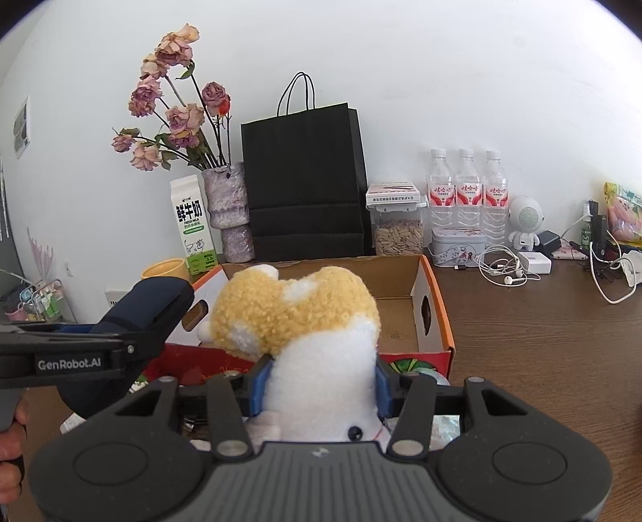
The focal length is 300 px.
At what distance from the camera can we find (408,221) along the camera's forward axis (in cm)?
54.7

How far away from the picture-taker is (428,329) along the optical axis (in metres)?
0.301

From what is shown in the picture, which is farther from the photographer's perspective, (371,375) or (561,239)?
(561,239)

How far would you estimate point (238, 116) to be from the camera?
2.136 feet

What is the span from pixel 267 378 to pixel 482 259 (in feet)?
1.741

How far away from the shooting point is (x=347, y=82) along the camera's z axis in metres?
0.552

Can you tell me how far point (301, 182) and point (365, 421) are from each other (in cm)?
55.0

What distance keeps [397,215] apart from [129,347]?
1.672 feet

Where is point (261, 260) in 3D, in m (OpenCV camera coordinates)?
(-0.141, -0.068, 0.685)

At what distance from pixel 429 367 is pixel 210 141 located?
694mm

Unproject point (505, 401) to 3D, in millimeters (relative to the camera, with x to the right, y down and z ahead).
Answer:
(54, 33, 71)

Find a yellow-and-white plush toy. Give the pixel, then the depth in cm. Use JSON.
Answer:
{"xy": [304, 321], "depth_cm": 13.2}

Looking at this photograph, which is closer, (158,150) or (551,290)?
(551,290)

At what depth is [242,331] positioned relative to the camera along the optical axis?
0.146 m

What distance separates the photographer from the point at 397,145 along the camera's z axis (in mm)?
586

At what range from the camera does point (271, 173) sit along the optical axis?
0.592 m

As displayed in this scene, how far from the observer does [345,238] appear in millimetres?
600

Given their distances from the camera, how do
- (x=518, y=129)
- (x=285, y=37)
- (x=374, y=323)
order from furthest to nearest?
(x=285, y=37) > (x=518, y=129) > (x=374, y=323)
